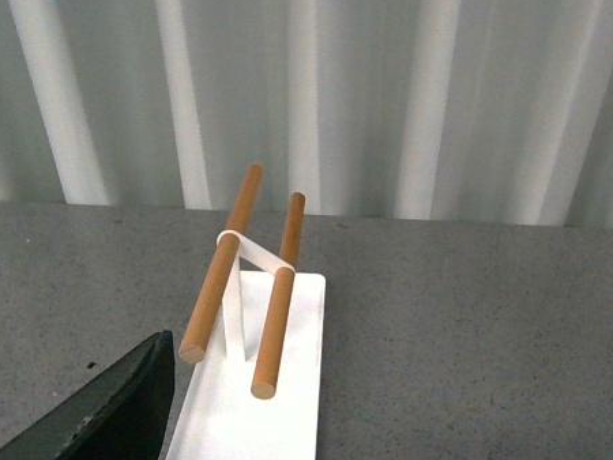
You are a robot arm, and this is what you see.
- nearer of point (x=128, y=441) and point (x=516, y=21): point (x=128, y=441)
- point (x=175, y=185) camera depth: 728 millimetres
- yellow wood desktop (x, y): not in the image
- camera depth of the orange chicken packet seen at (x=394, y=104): no orange chicken packet in view
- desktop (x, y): (x=480, y=370)
